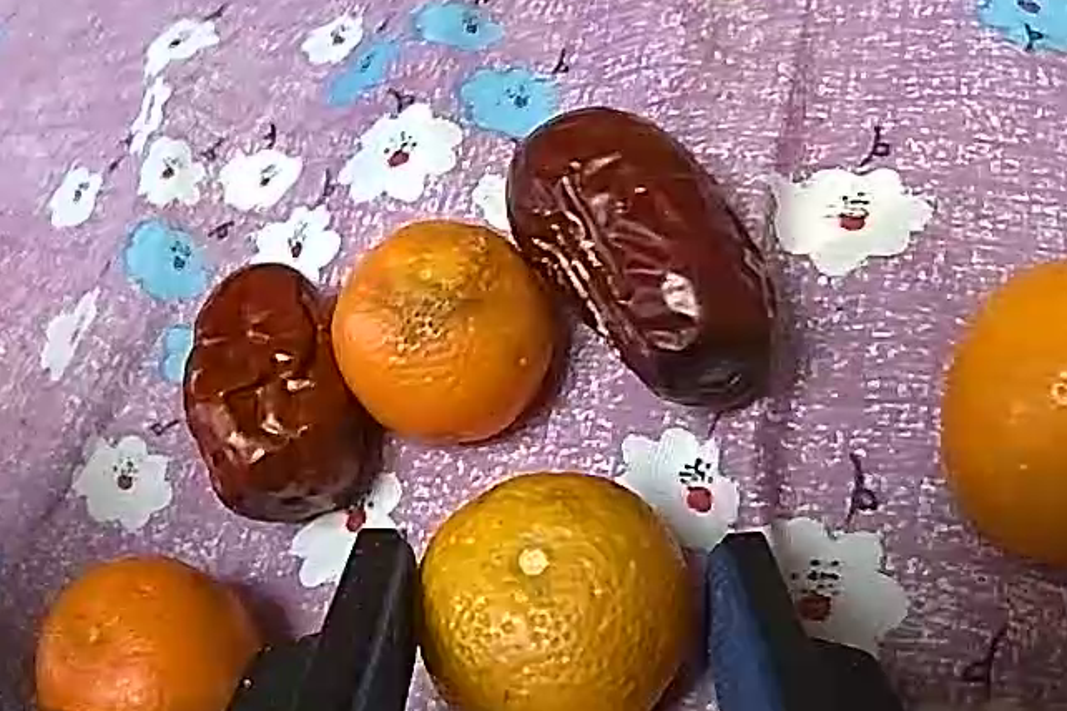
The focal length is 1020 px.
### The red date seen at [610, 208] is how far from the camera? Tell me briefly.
Around 138 mm.

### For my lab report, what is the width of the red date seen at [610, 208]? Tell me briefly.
Close to 25 mm.

